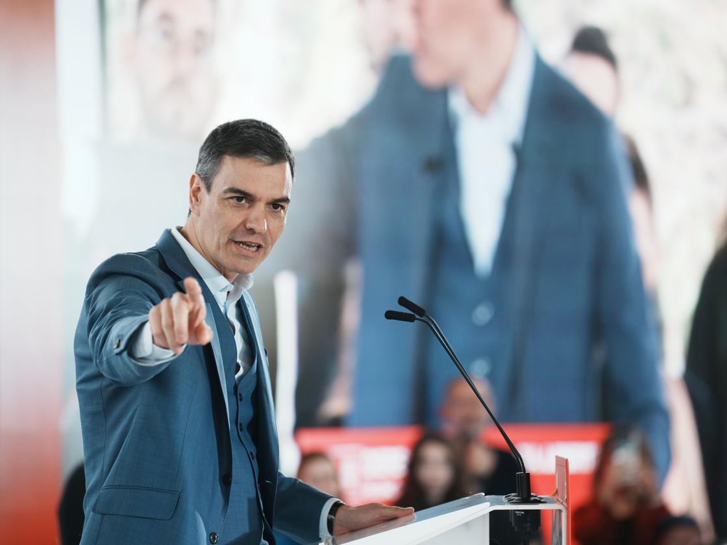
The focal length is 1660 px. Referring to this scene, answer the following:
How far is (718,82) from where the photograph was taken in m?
9.26

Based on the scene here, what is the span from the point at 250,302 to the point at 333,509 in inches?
18.5

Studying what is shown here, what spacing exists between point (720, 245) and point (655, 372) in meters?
0.96

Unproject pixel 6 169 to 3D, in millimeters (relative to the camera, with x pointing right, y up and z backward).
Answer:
(-1504, 436, -6969)

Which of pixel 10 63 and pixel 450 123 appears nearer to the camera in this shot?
pixel 10 63

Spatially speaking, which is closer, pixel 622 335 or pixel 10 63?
pixel 10 63

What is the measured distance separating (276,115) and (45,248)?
138 centimetres

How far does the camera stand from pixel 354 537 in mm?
2836

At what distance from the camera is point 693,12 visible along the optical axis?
9.17m

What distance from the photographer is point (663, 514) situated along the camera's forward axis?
8.66 meters

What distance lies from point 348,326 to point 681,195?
7.50ft

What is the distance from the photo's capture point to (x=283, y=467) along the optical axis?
763 cm

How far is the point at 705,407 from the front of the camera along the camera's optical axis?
8927 millimetres

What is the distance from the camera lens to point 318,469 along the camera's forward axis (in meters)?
7.69

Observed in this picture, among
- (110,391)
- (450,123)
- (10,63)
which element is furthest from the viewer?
(450,123)

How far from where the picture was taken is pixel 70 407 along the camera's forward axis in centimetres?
711

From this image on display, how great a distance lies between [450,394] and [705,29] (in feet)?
8.94

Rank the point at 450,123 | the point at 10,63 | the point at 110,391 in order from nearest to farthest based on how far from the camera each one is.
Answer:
the point at 110,391
the point at 10,63
the point at 450,123

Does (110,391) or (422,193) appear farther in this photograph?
(422,193)

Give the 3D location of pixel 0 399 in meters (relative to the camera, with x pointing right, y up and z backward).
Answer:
(-1.51, -0.53, -6.87)

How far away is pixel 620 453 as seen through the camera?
8.53 meters

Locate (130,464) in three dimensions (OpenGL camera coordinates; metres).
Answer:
(-0.36, -0.30, -2.56)

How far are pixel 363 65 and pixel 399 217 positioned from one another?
0.77 metres
